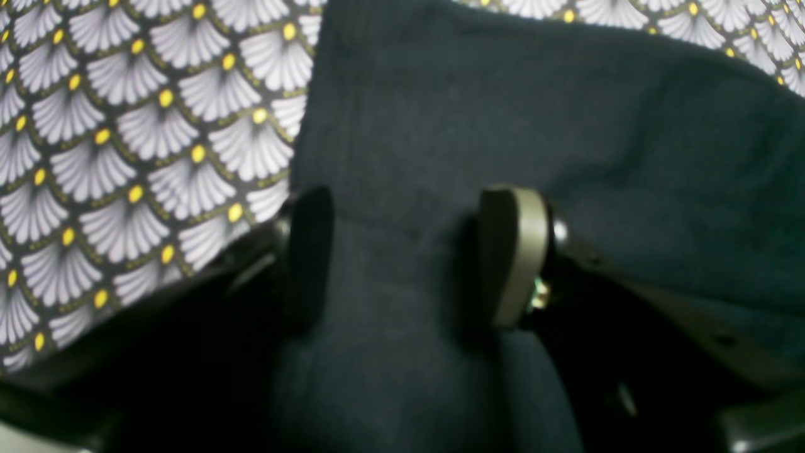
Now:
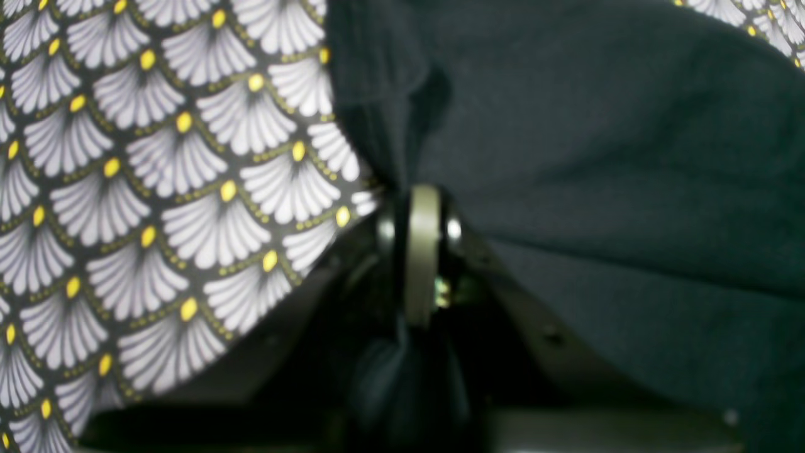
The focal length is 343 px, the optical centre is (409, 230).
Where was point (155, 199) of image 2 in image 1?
[173, 221]
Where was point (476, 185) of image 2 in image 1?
[455, 206]
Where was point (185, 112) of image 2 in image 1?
[199, 145]
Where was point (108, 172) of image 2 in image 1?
[132, 198]
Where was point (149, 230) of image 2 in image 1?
[169, 248]
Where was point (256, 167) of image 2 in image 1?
[260, 191]
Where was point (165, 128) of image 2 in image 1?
[181, 159]
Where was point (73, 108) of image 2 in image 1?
[98, 141]
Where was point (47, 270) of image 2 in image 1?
[79, 284]
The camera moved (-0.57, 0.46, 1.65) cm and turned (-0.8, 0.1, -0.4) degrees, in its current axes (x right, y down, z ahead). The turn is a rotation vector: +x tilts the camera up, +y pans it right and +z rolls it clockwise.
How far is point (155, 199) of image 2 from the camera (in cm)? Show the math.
Same point in image 1: (173, 221)
Lens distortion: small
Without the rotation = (173, 221) rotated by (0.8, -0.1, 0.4) degrees = (172, 215)
Disparity in x = 172 - 155 = 17 px
Pixels from centre = 172 - 409 = -237 px
Depth = (focal length * move right - pixels from centre * move ahead) / disparity = (343 * (-0.57) - (-237) * 1.65) / 17 = (-195.51 - (-391.05)) / 17 = 195.54 / 17 = 11.5 cm
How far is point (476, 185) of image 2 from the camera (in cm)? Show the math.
Same point in image 1: (455, 206)
Lens distortion: small
Without the rotation = (455, 206) rotated by (0.8, -0.1, 0.4) degrees = (455, 202)
Disparity in x = 455 - 476 = -21 px
Pixels from centre = 455 - 409 = 46 px
Depth = (focal length * move right - pixels from centre * move ahead) / disparity = (343 * (-0.57) - 46 * 1.65) / (-21) = (-195.51 - 75.9) / (-21) = -271.41 / (-21) = 12.9 cm
